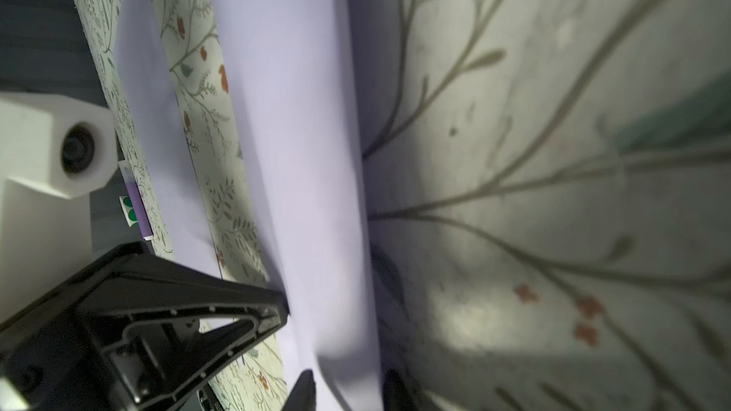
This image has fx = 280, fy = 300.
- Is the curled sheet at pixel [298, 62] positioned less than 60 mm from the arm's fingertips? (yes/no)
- No.
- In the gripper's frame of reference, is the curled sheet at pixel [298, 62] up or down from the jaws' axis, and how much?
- Up: 91 mm.
